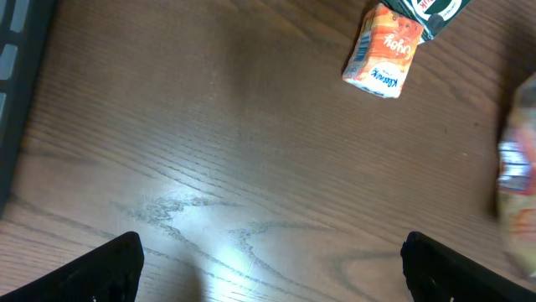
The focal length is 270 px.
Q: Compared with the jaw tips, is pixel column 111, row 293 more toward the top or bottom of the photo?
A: Bottom.
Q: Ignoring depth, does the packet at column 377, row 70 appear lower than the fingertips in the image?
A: No.
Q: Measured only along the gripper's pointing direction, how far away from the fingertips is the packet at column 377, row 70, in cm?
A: About 18.8 cm.
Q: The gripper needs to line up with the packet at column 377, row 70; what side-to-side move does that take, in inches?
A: Right: 3.9 in.
